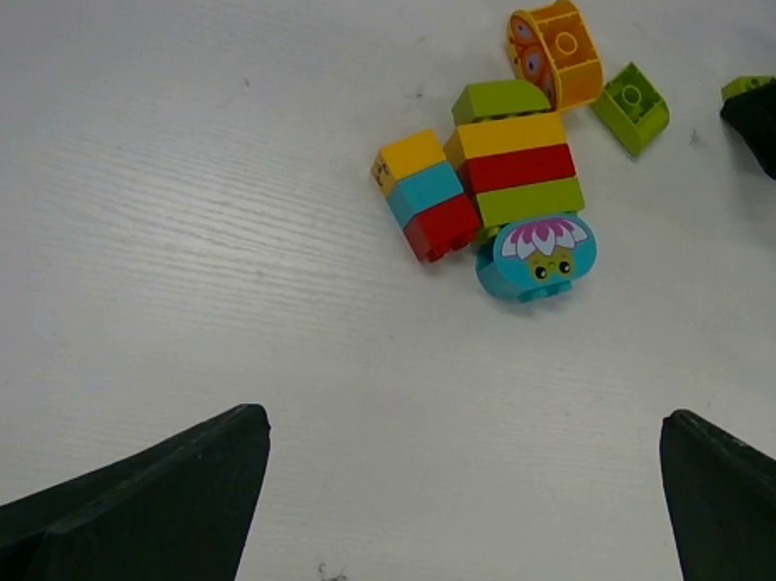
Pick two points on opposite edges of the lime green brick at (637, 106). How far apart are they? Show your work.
Real size ~ 3.9 cm
Endpoints: (611, 129), (657, 90)
Size in the image = sqrt((657 - 611)**2 + (129 - 90)**2) = 60 px
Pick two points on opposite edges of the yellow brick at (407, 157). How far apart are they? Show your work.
Real size ~ 4.1 cm
Endpoints: (373, 178), (437, 139)
Size in the image = sqrt((437 - 373)**2 + (178 - 139)**2) = 75 px
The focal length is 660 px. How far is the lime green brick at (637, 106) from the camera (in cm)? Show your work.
Depth = focal length * real size / size in the image = 660 * 3.9 / 60 = 42.9 cm
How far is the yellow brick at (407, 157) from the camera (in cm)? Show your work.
Depth = focal length * real size / size in the image = 660 * 4.1 / 75 = 36.1 cm
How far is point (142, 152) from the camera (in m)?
0.329
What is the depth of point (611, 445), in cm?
39.3
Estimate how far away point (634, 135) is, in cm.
40.6
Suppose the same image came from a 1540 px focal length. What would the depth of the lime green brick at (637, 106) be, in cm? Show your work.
Depth = focal length * real size / size in the image = 1540 * 3.9 / 60 = 100.1 cm
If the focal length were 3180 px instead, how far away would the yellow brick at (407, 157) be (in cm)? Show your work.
Depth = focal length * real size / size in the image = 3180 * 4.1 / 75 = 173.8 cm
